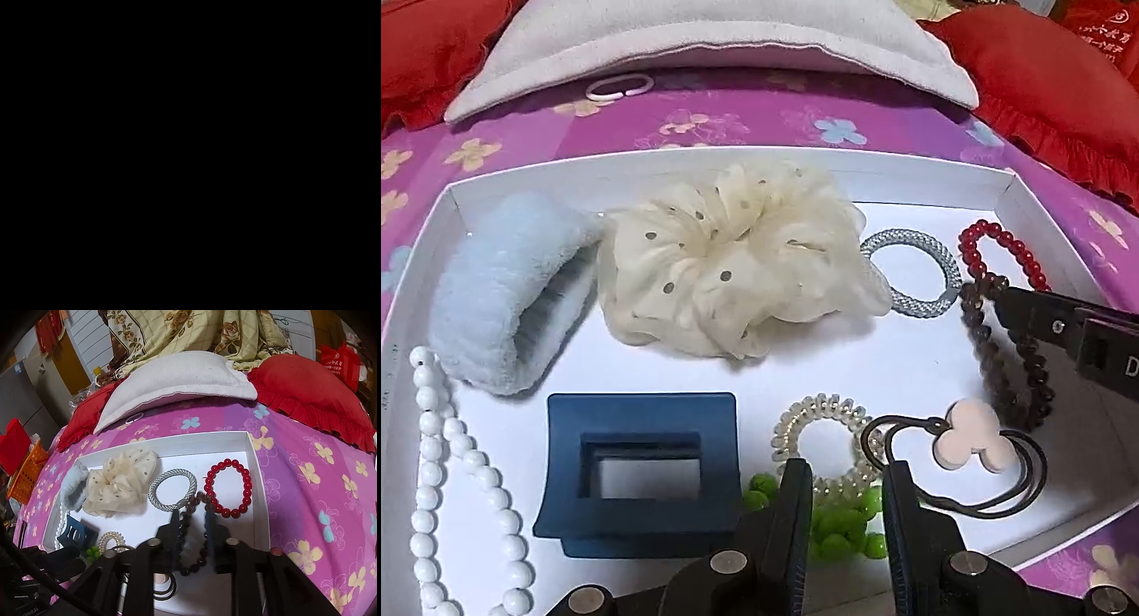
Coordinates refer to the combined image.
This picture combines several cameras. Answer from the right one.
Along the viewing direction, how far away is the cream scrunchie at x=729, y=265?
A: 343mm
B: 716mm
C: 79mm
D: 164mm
D
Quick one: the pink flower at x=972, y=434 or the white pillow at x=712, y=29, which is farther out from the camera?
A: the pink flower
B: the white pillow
B
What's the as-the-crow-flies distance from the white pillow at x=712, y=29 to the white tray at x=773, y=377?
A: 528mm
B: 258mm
B
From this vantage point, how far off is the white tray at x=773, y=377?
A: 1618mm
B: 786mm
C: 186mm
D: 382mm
C
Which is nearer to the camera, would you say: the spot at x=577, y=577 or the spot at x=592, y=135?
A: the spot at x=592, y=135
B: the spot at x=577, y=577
B
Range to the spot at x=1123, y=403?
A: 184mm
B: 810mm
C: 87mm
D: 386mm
A
